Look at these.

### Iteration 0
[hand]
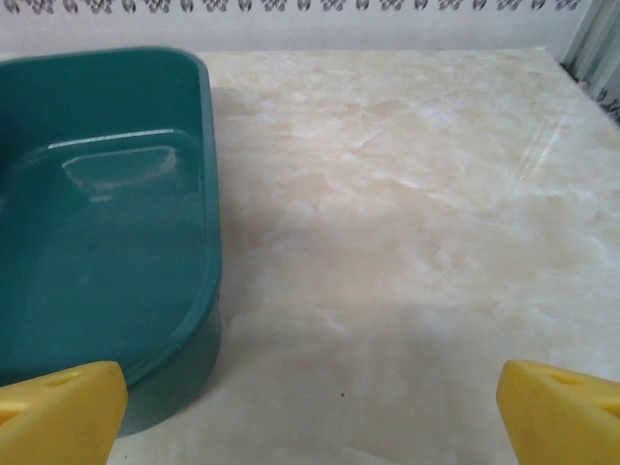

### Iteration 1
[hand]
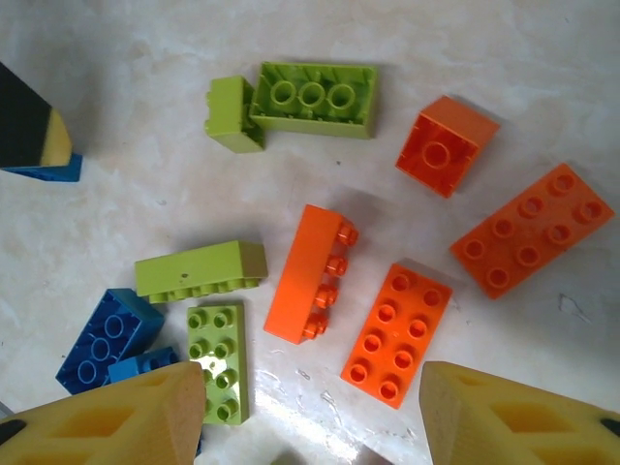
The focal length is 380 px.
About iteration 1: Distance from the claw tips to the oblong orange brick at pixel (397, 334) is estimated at 9.9 centimetres.
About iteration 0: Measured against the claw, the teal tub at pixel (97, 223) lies left.
